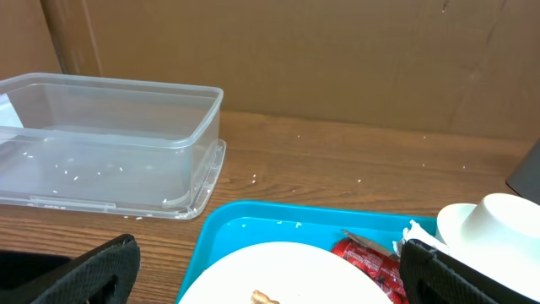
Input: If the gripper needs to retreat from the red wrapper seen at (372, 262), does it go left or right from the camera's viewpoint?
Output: left
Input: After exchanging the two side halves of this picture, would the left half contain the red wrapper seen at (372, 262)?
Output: yes
